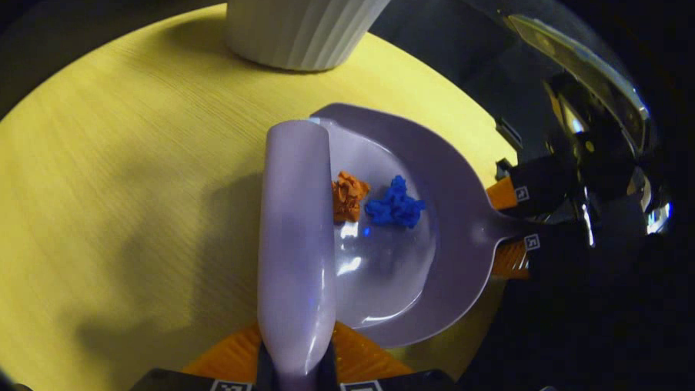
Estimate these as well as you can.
Operator: distance from camera to the point at (275,321)? I need it in centimeters.
Robot: In camera coordinates, the point at (275,321) has a depth of 9.4 centimetres.
Operator: closer to camera: the point at (319,223) or the point at (204,389)?
Robot: Of the point at (319,223) and the point at (204,389), the one in front from the camera's view is the point at (204,389).
Operator: Please tell me whether the point at (106,278) or the point at (186,68) is farther from the camera.
Robot: Measured from the camera, the farther of the point at (106,278) and the point at (186,68) is the point at (186,68).
Operator: what is distance of the point at (129,125) to the camera
I need it in centimeters.
Robot: The depth of the point at (129,125) is 18.5 centimetres.
Operator: I need the actual distance from the point at (204,389) to the point at (186,68), not the on-screen one. I need it in centimeters.
Robot: The point at (204,389) and the point at (186,68) are 37.4 centimetres apart.
Operator: Tell me the distance between the point at (129,125) and the point at (106,278). I need it in centimeters.
Robot: The real-world distance between the point at (129,125) and the point at (106,278) is approximately 19.3 centimetres.
